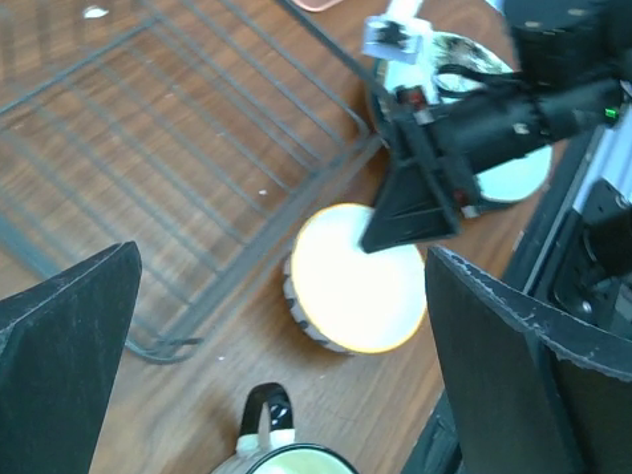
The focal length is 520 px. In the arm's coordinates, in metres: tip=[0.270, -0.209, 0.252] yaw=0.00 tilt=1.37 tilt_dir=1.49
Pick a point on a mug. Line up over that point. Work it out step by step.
Mug: pixel (268, 457)
Where the gripper would land: (162, 372)
Gap right in the image ≈ 0.050 m
Gap up in the image ≈ -0.051 m
Image right, in the arm's axes = (cos(yaw), sin(yaw)) = (cos(0.00), sin(0.00)) = (1.000, 0.000)
Image up, in the arm's axes = (-sin(yaw), cos(yaw)) = (0.000, 1.000)
Move = gap right * image right + gap up * image up = 0.050 * (1.000, 0.000) + (-0.051) * (0.000, 1.000) = (0.050, -0.051) m
New position = tip + move = (0.270, -0.209) + (0.050, -0.051) = (0.320, -0.260) m
Length of the move = sqrt(0.050^2 + (-0.051)^2) = 0.071 m
Lined up before the move (within 0.02 m)? 0.071 >= 0.02, so no
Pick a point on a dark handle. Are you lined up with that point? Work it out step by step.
Dark handle: pixel (268, 396)
Where the gripper would land: (162, 372)
Gap right in the image ≈ 0.053 m
Gap up in the image ≈ -0.020 m
Image right, in the arm's axes = (cos(yaw), sin(yaw)) = (cos(0.00), sin(0.00)) = (1.000, 0.000)
Image up, in the arm's axes = (-sin(yaw), cos(yaw)) = (0.000, 1.000)
Move = gap right * image right + gap up * image up = 0.053 * (1.000, 0.000) + (-0.020) * (0.000, 1.000) = (0.053, -0.020) m
New position = tip + move = (0.270, -0.209) + (0.053, -0.020) = (0.323, -0.229) m
Length of the move = sqrt(0.053^2 + (-0.020)^2) = 0.057 m
Lined up (within 0.02 m)? 0.057 >= 0.02, so no
